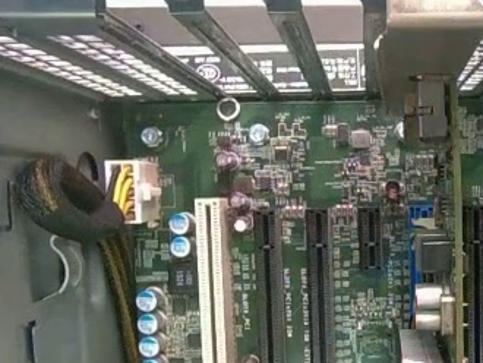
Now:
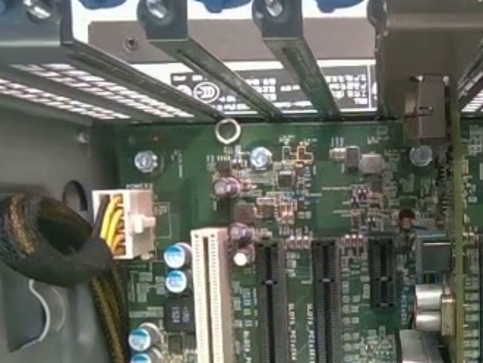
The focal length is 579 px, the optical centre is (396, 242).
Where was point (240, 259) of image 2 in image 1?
[240, 226]
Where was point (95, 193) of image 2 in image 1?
[107, 163]
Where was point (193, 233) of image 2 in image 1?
[197, 201]
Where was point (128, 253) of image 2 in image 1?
[137, 219]
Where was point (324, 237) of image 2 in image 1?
[316, 207]
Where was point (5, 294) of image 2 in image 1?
[29, 250]
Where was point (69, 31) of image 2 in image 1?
[103, 5]
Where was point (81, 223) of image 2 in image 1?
[94, 189]
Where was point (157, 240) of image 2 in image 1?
[162, 210]
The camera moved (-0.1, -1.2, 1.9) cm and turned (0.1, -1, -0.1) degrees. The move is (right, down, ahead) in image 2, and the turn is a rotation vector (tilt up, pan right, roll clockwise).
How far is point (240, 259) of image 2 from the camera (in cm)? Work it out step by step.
In image 1: (240, 226)
Lens distortion: small
Without the rotation = (240, 226) rotated by (-0.1, 1, 0.1) degrees = (251, 227)
Parallax in y = 227 - 259 = -32 px
Pixels from centre = 227 - 242 = -15 px
Depth = (focal length * move down - pixels from centre * move ahead) / parallax = (579 * (-1.2) - (-15) * 1.9) / (-32) = (-694.8 - (-28.5)) / (-32) = -666.3 / (-32) = 20.8 cm
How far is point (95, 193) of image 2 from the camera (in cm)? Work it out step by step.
In image 1: (107, 163)
Lens distortion: small
Without the rotation = (107, 163) rotated by (-0.1, 1, 0.1) degrees = (120, 164)
Parallax in y = 164 - 193 = -29 px
Pixels from centre = 164 - 242 = -78 px
Depth = (focal length * move down - pixels from centre * move ahead) / parallax = (579 * (-1.2) - (-78) * 1.9) / (-29) = (-694.8 - (-148.2)) / (-29) = -546.6 / (-29) = 18.8 cm
